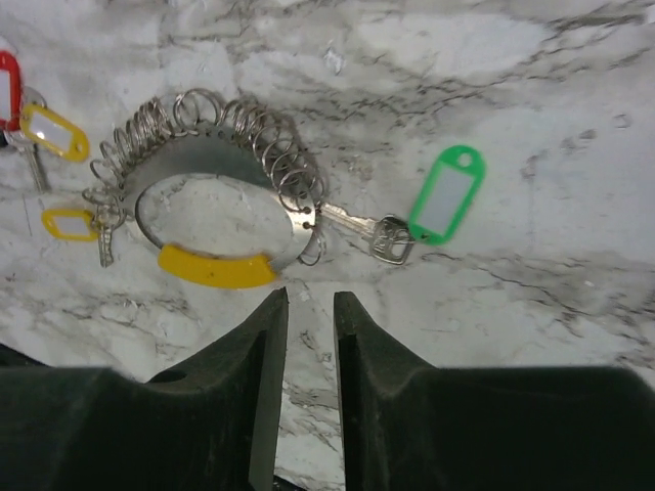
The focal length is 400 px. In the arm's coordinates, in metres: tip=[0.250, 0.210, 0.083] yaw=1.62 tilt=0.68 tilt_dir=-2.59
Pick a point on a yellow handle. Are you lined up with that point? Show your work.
Yellow handle: at (251, 271)
Spot straight below the gripper: (361, 247)
Error right in the image ~ -0.063 m
Error up in the image ~ -0.019 m
Image right, in the arm's axes = (cos(yaw), sin(yaw)) = (cos(1.62), sin(1.62)) = (-0.049, 0.999)
Image up, in the arm's axes = (-sin(yaw), cos(yaw)) = (-0.999, -0.049)
Move = error right * image right + error up * image up = -0.063 * (-0.049, 0.999) + (-0.019) * (-0.999, -0.049) = (0.022, -0.062) m
Goal = tip + move = (0.250, 0.210) + (0.022, -0.062) = (0.272, 0.148) m
Distance to move = sqrt(0.022**2 + (-0.062)**2) = 0.066 m
Lined up (within 0.02 m)? 0.066 >= 0.02, so no
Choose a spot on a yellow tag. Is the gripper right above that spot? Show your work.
Yellow tag: at (44, 127)
Spot straight below the gripper: (361, 247)
Error right in the image ~ -0.203 m
Error up in the image ~ 0.060 m
Image right, in the arm's axes = (cos(yaw), sin(yaw)) = (cos(1.62), sin(1.62)) = (-0.049, 0.999)
Image up, in the arm's axes = (-sin(yaw), cos(yaw)) = (-0.999, -0.049)
Move = error right * image right + error up * image up = -0.203 * (-0.049, 0.999) + 0.060 * (-0.999, -0.049) = (-0.050, -0.206) m
Goal = tip + move = (0.250, 0.210) + (-0.050, -0.206) = (0.200, 0.004) m
Distance to move = sqrt((-0.050)**2 + (-0.206)**2) = 0.212 m
Lined up (within 0.02 m)? 0.212 >= 0.02, so no
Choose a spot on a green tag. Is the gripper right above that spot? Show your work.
Green tag: at (453, 181)
Spot straight below the gripper: (361, 247)
Error right in the image ~ 0.044 m
Error up in the image ~ 0.037 m
Image right, in the arm's axes = (cos(yaw), sin(yaw)) = (cos(1.62), sin(1.62)) = (-0.049, 0.999)
Image up, in the arm's axes = (-sin(yaw), cos(yaw)) = (-0.999, -0.049)
Move = error right * image right + error up * image up = 0.044 * (-0.049, 0.999) + 0.037 * (-0.999, -0.049) = (-0.039, 0.042) m
Goal = tip + move = (0.250, 0.210) + (-0.039, 0.042) = (0.211, 0.252) m
Distance to move = sqrt((-0.039)**2 + 0.042**2) = 0.057 m
Lined up (within 0.02 m)? 0.057 >= 0.02, so no
